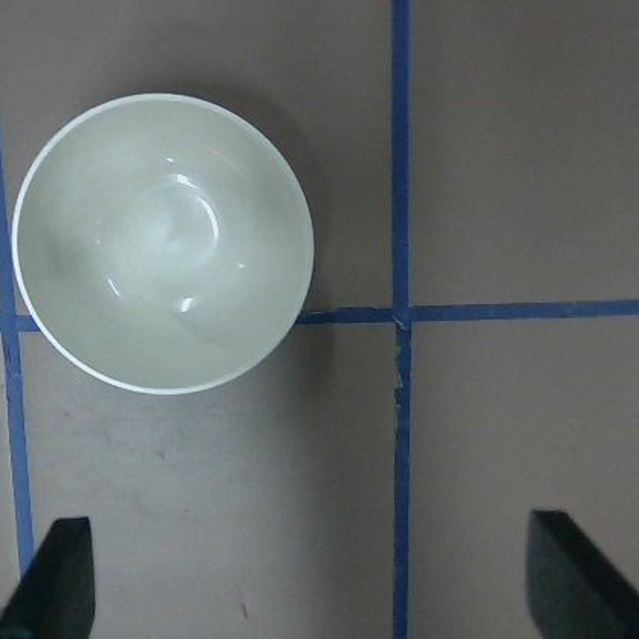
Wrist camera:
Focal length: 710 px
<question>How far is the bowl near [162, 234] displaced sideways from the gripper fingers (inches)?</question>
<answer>Left by 2.6 inches</answer>
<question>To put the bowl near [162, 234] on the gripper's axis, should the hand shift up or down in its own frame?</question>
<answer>Up</answer>
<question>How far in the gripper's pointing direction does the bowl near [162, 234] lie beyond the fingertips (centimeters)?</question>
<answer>27.2 centimeters</answer>
